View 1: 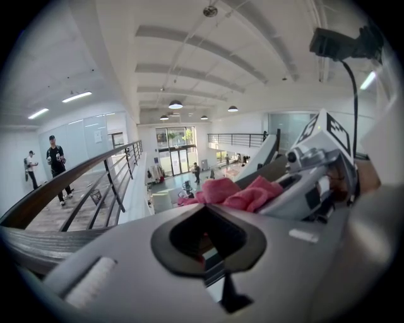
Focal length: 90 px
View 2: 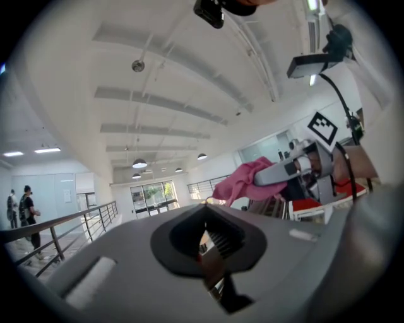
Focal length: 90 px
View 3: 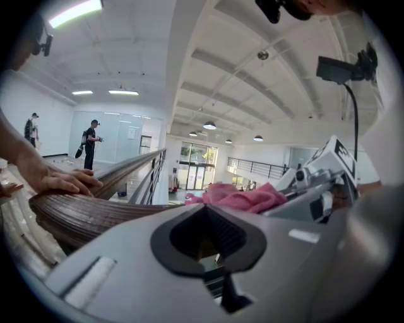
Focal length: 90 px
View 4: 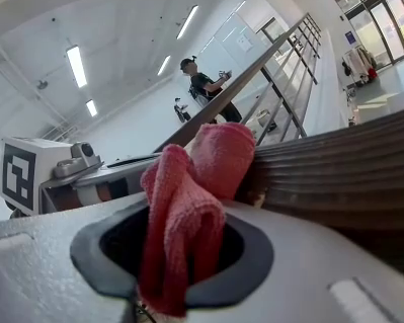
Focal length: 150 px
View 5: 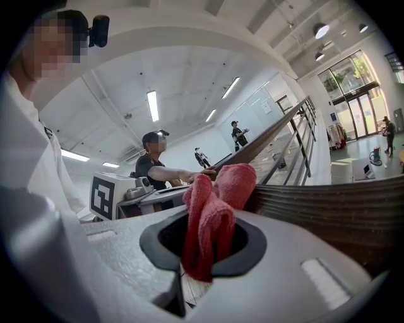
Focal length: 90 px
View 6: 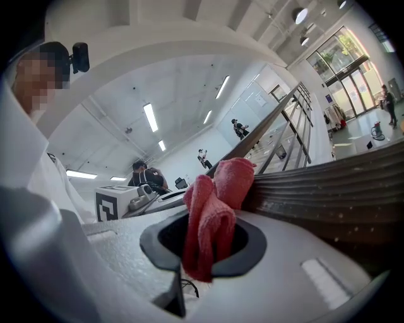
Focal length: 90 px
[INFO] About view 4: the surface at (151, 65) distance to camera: 5.08 meters
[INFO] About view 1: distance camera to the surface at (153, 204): 4.52 meters
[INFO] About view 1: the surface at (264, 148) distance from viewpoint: 3.37 meters
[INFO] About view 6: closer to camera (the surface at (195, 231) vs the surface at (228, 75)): The surface at (195, 231)
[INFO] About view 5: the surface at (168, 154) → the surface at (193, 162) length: 1.39 meters
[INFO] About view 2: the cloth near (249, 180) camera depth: 0.17 meters
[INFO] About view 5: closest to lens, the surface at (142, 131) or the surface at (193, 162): The surface at (142, 131)
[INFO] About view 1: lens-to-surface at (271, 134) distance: 5.51 meters
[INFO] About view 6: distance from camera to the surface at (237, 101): 4.36 meters
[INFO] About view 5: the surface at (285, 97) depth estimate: 4.60 meters
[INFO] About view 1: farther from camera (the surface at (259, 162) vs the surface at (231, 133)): The surface at (231, 133)
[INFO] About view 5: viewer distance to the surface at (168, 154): 4.87 meters
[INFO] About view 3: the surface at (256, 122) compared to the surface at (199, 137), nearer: The surface at (256, 122)
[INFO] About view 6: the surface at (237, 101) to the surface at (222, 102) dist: 0.96 meters
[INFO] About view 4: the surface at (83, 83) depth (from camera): 2.13 meters
